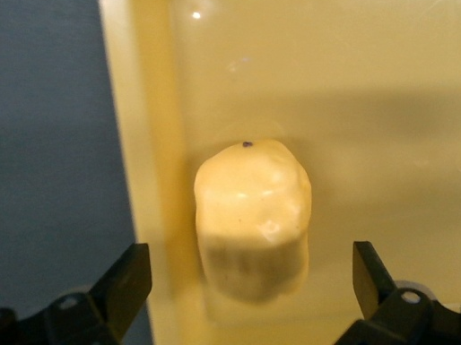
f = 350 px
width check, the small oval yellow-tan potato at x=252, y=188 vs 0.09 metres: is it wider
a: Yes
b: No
b
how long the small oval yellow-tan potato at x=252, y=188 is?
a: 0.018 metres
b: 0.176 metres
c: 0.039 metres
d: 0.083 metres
d
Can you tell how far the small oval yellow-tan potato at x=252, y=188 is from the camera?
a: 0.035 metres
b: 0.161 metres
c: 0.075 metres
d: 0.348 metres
b
